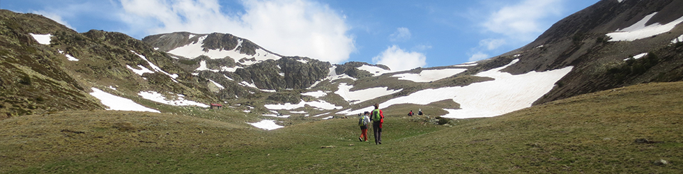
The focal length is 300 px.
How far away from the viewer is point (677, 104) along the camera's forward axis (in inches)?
702

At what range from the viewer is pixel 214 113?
54500mm

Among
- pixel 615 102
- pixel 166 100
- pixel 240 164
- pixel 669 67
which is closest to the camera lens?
pixel 240 164

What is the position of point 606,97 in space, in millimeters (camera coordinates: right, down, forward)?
(24483, 933, 27516)

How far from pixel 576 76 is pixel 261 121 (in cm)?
6818

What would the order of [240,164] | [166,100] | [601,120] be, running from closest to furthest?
[240,164] → [601,120] → [166,100]

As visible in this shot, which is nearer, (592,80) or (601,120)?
(601,120)

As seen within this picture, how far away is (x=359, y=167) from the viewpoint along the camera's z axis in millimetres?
12562

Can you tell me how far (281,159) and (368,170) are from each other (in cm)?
557

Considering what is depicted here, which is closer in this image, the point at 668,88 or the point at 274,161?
the point at 274,161

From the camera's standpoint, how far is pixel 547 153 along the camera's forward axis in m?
11.3

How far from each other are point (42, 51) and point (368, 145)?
72.5 meters

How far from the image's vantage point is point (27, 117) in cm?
2178

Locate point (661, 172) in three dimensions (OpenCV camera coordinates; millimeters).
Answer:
(8117, 2186, 7570)

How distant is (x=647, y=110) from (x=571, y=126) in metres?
5.81

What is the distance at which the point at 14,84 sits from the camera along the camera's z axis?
2833cm

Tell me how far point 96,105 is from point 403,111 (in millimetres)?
61855

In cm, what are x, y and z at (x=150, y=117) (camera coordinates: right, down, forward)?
(-1725, 280, 2688)

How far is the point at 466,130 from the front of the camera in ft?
76.9

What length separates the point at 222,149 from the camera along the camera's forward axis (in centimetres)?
1847

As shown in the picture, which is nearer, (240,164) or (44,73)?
(240,164)

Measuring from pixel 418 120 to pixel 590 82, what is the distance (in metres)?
37.1

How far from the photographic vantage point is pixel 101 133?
62.6 ft
